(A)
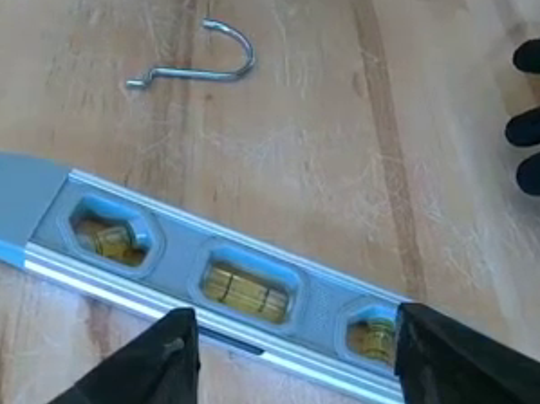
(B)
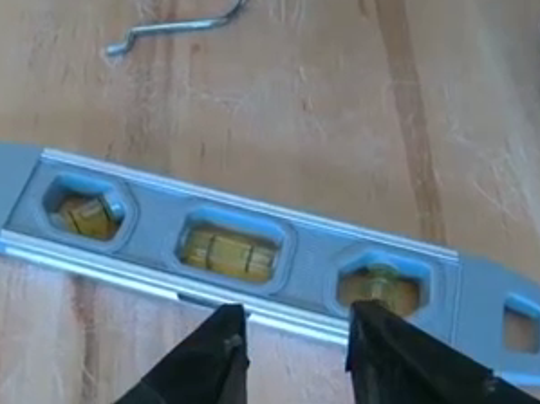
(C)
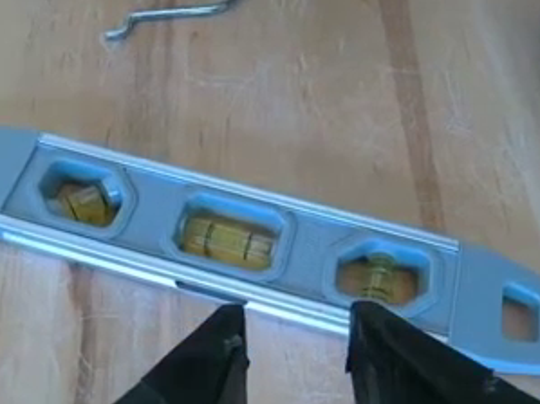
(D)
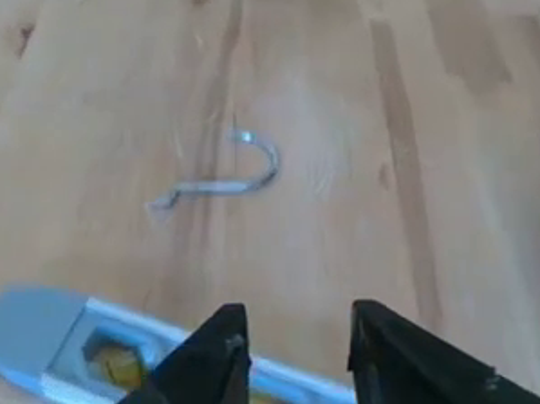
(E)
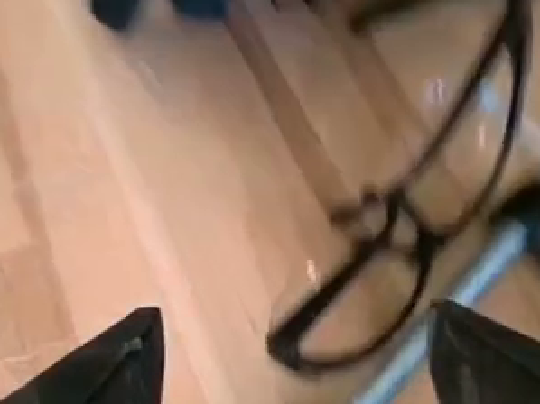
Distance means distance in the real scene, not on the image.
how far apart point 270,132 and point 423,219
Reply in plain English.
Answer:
Point 423,219 lies at a distance from point 270,132 of about 7.4cm.
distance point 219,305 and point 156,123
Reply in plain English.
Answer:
The direct distance between point 219,305 and point 156,123 works out to 8.8cm.
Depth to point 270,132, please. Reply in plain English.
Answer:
The z-distance from the camera to point 270,132 is 25.8cm.
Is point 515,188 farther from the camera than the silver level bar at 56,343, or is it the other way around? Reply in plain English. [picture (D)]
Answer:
In terms of distance to the camera, between point 515,188 and the silver level bar at 56,343 the larger belongs to point 515,188.
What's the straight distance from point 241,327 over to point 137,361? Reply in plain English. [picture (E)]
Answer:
The actual distance between point 241,327 and point 137,361 is close to 14.9cm.
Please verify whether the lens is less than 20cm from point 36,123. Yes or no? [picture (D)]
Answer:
no
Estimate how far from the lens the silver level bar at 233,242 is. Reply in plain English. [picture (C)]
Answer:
Looking through the camera, the silver level bar at 233,242 is about 20.2cm away.
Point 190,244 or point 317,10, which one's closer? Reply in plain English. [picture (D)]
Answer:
Point 317,10 and point 190,244 differ in depth, and the closer of them is point 190,244.
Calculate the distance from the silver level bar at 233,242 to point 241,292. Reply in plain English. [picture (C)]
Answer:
The real-world distance between the silver level bar at 233,242 and point 241,292 is approximately 2.1cm.
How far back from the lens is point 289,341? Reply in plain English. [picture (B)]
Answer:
The distance between the lens and point 289,341 is 19.7cm.
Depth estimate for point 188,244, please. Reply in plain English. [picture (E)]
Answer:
The depth of point 188,244 is 24.1cm.
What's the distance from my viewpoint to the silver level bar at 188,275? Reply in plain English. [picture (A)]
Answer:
Relative to the camera, the silver level bar at 188,275 sits at a depth of 20.5cm.
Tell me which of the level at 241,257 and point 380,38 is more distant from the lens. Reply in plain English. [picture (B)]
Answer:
Depth comparison of the level at 241,257 and point 380,38: the farther is point 380,38.
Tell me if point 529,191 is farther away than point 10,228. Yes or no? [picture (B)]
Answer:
yes
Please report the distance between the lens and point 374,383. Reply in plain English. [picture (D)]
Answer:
Point 374,383 sits 9.1cm from the camera.
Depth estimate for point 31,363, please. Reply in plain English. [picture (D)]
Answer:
The camera sees point 31,363 at a depth of 21.1cm.
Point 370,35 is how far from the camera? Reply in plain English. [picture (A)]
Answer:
The distance between the camera and point 370,35 comes out to 34.9cm.
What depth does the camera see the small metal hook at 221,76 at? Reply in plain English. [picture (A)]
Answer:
The small metal hook at 221,76 is at a depth of 28.9cm.
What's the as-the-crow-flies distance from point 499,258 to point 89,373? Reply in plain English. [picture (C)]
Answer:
The estimated distance from point 89,373 to point 499,258 is 14.2cm.
